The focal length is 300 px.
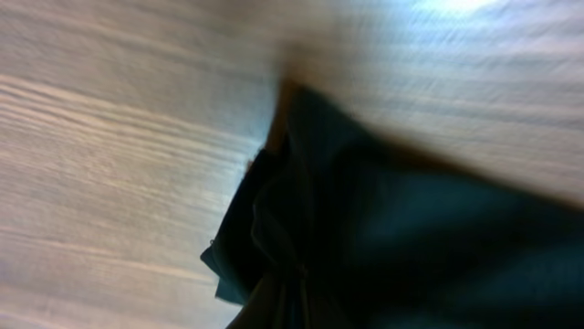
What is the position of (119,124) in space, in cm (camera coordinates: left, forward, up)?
(11.1, 19.0, 2.6)

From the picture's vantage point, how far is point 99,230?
0.257 meters

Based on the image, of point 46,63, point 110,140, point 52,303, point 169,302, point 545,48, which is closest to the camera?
point 545,48

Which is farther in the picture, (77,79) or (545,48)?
(77,79)

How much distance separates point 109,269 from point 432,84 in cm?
32.3

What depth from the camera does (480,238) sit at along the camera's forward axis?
0.653 feet

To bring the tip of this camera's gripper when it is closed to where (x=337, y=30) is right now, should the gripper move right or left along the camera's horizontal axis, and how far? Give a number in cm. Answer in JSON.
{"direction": "right", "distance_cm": 2.3}

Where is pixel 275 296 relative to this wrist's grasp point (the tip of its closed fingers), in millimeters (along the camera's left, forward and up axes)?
(3, -29, 5)

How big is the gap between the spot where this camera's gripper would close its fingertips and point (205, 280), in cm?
21.8

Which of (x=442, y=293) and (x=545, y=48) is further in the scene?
(x=442, y=293)

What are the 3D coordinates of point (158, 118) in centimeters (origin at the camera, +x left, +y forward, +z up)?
(8.4, 18.4, 2.9)

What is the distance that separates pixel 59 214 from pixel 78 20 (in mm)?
175

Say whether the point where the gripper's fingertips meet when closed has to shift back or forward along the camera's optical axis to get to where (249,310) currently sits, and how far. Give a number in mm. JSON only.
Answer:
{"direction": "back", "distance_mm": 35}

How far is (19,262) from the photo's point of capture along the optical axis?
0.304 m

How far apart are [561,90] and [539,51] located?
1.03 inches

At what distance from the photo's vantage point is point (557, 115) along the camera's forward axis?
0.506 ft

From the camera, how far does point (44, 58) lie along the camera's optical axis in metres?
0.170

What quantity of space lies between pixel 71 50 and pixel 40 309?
36.4 cm

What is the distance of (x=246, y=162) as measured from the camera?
0.196 m

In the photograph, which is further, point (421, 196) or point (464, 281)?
point (464, 281)

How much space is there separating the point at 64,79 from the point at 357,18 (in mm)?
172

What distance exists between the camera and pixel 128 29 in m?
0.155

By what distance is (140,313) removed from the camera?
339mm

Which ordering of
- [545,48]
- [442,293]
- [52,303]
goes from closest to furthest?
[545,48] < [442,293] < [52,303]

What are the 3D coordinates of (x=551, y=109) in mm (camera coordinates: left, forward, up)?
(-135, 153, 29)

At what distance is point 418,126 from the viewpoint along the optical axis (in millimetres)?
167

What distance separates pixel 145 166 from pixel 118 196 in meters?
0.046
